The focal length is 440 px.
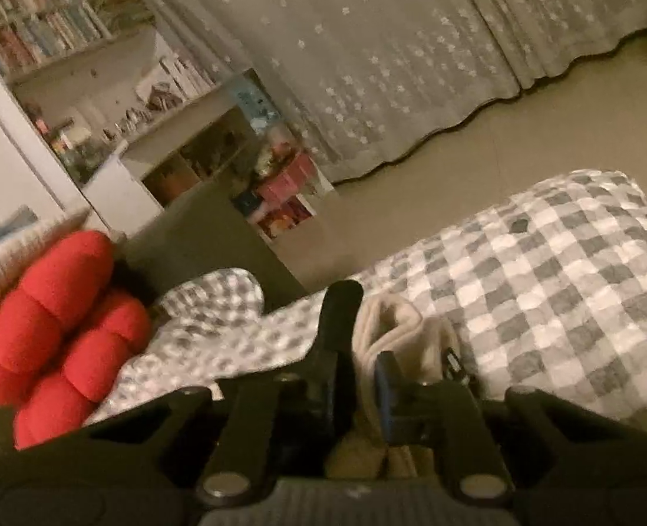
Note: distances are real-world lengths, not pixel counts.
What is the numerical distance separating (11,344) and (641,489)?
28.11 inches

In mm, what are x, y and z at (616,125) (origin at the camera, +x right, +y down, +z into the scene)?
(822, -389, 992)

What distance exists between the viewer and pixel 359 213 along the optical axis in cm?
169.8

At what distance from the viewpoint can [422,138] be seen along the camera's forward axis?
1768mm

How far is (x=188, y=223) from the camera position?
0.72m

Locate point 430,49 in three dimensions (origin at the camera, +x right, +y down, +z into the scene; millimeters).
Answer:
(409, -836, 1540)

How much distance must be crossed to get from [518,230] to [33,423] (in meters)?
0.72

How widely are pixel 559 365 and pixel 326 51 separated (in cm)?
173.0

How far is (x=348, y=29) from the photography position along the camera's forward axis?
157.3 centimetres

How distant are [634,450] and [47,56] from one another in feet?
6.13

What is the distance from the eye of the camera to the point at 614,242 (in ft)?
0.72

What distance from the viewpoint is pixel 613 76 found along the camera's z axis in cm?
118.8

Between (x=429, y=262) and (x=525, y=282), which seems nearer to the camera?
(x=525, y=282)

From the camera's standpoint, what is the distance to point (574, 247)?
0.773 ft

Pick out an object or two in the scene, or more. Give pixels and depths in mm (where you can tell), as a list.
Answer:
- bookshelf (58, 39): 1361 mm
- garment (394, 328)

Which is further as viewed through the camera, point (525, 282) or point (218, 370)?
point (218, 370)

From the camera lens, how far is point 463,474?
2.26 inches

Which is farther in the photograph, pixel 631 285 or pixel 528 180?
pixel 528 180
